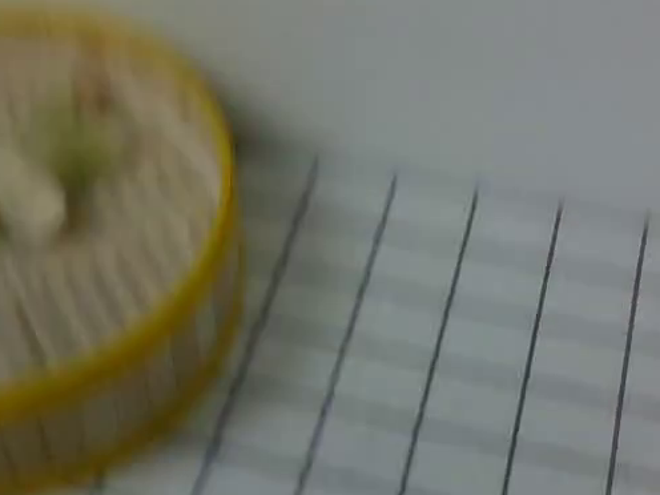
the point at (329, 328) distance from viewpoint: 24.9 inches
the point at (310, 331) depth (from camera): 24.9 inches
the point at (12, 473) observed depth: 21.5 inches
dist the point at (329, 328) to the point at (278, 33): 6.4 inches
